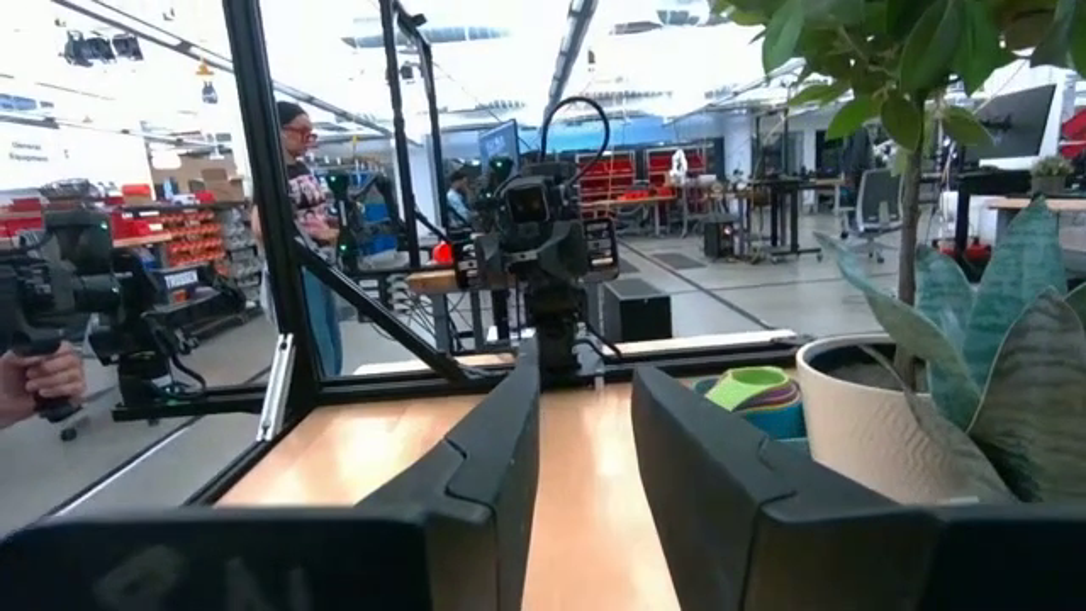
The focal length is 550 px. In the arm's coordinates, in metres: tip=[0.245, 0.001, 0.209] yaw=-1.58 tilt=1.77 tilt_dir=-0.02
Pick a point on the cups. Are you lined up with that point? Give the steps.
Cups: pixel (757, 394)
Where the gripper would land if lowered vertically: below the picture
Error right in the picture ~ 0.168 m
Error up in the picture ~ 0.362 m
Picture right, in the arm's axes = (cos(yaw), sin(yaw)) = (cos(-1.58), sin(-1.58)) = (-0.009, -1.000)
Picture up, in the arm's axes = (-sin(yaw), cos(yaw)) = (1.000, -0.009)
Move = error right * picture right + error up * picture up = 0.168 * (-0.009, -1.000) + 0.362 * (1.000, -0.009) = (0.360, -0.171) m
Goal = tip + move = (0.245, 0.001) + (0.360, -0.171) = (0.605, -0.170) m
Distance to move = sqrt(0.360**2 + (-0.171)**2) = 0.399 m
Lined up (within 0.02 m)? 0.399 >= 0.02, so no
